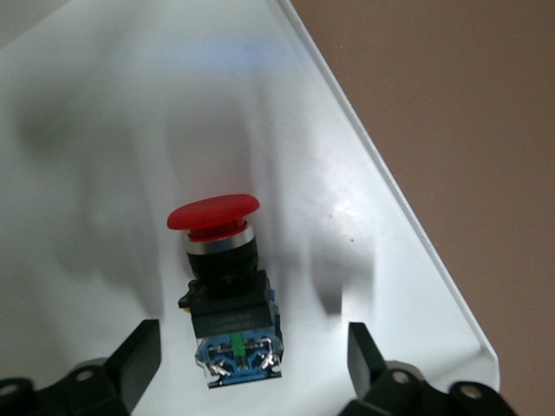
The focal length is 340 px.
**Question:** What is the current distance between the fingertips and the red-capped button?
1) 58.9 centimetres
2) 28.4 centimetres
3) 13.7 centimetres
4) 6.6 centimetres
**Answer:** 4) 6.6 centimetres

